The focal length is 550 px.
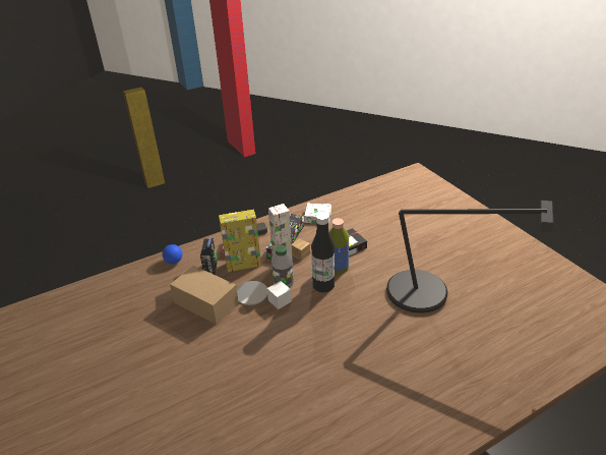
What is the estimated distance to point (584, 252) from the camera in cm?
264.3

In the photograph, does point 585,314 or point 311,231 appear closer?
point 585,314

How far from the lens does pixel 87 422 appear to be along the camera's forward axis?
117.1 centimetres

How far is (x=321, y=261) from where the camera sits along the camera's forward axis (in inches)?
55.18

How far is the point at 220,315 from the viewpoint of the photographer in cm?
138.6

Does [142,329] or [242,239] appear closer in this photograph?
[142,329]

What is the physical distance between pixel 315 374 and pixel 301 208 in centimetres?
67.4

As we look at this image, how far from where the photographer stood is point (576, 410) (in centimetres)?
194.5

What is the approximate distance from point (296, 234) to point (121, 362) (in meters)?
0.619

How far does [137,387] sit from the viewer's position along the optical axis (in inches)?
48.84

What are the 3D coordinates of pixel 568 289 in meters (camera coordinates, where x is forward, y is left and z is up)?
(1.441, -0.705, -0.165)

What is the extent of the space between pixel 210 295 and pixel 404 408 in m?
0.538

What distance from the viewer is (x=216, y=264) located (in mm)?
1563

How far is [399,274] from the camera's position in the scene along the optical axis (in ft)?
4.880

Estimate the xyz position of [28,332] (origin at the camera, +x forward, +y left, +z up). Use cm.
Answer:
(139.0, 69.1, -26.4)

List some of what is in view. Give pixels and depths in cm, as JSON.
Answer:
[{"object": "block", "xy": [300, 249], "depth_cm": 155.4}, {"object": "box", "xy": [314, 210], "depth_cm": 173.1}, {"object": "bottle", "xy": [283, 267], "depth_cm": 143.5}]

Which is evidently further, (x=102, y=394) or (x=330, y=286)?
(x=330, y=286)

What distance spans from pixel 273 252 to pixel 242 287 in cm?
12.8
